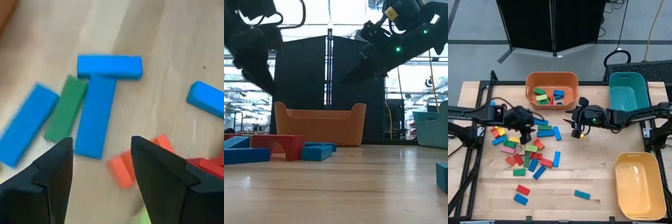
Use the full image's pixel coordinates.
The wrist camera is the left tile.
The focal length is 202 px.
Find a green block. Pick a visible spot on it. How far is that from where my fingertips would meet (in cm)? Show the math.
Where the fingertips would meet: at (101, 149), depth ≈ 11.0 cm
Green block: at (66, 107), depth ≈ 22.0 cm
Ahead = object depth − fingertip depth = 22.0 − 11.0 = 11.0 cm
Right of the fingertips ≈ -2.8 cm
Down from the fingertips ≈ -2.6 cm
Straight-line distance = √(ahead² + right² + down²) = √(11.0² + (-2.8)² + (-2.6)²) = 11.6 cm
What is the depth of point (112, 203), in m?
0.208
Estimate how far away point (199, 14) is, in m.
0.278
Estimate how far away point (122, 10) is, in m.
0.274
